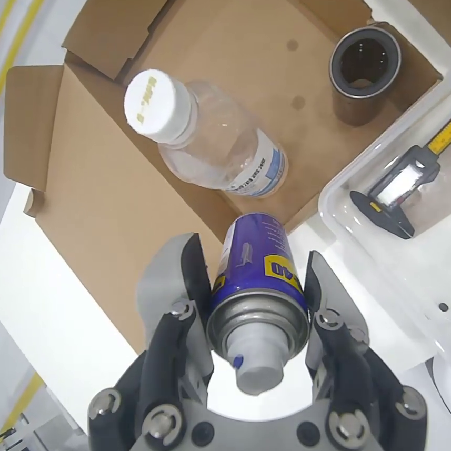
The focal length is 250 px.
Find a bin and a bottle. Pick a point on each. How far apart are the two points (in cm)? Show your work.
Bin: at (339, 187), depth ≈ 17.7 cm
Bottle: at (209, 134), depth ≈ 14.2 cm
Offset in the image plane ≈ 8.8 cm
Depth offset = 17.7 - 14.2 = 3.5 cm
Distance = √(offset in the image plane² + depth offset²) = √(8.8² + 3.5²) = 9.5 cm
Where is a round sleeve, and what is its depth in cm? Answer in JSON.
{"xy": [364, 71], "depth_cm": 20.1}
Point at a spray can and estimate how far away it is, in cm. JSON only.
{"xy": [261, 276], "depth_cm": 10.9}
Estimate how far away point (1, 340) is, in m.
2.100
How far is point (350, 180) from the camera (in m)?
0.178
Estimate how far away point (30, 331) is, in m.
0.490
